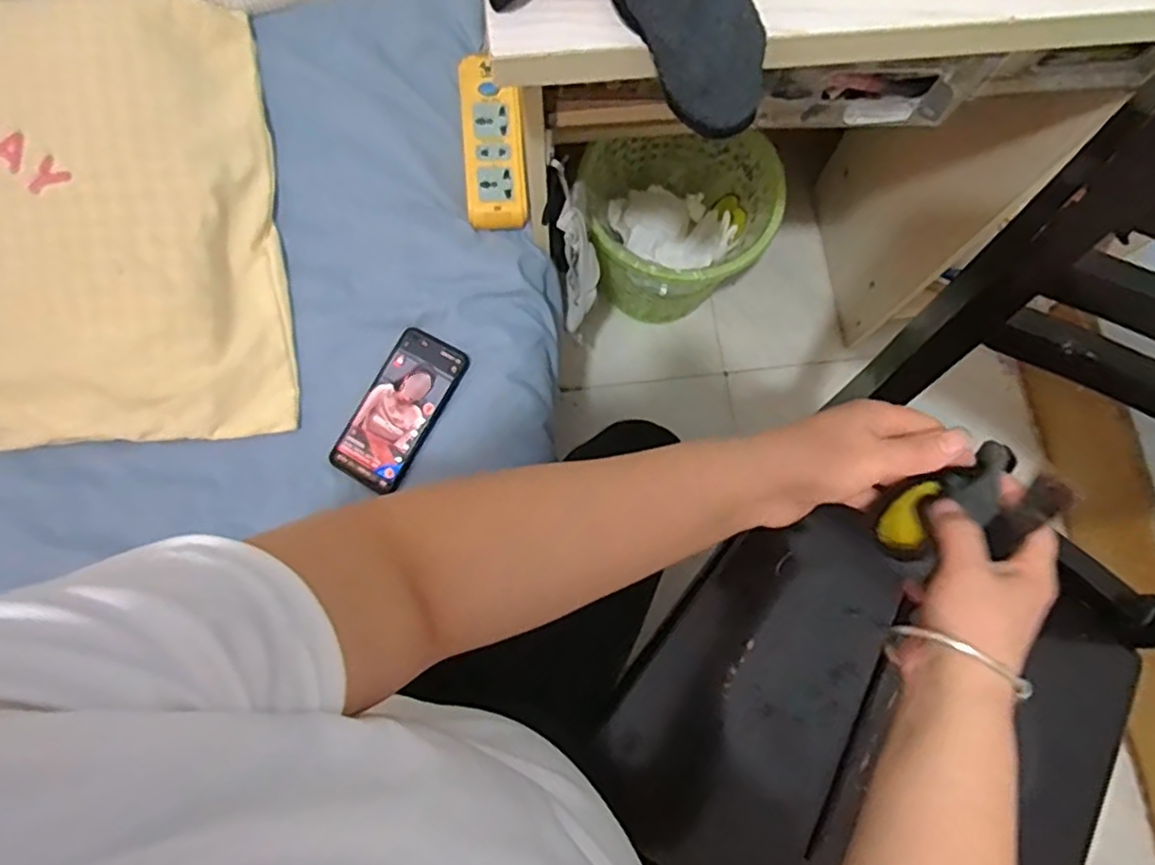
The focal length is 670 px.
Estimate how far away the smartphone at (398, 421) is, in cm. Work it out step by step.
Opposite edges: (441, 340), (358, 482)
Real size across the view ≈ 15.5 cm
Apparent size = sqrt((441 - 358)^2 + (482 - 340)^2) = 164 px
Distance from the camera = focal length * real size / apparent size = 670 * 15.5 / 164 = 63.3 cm
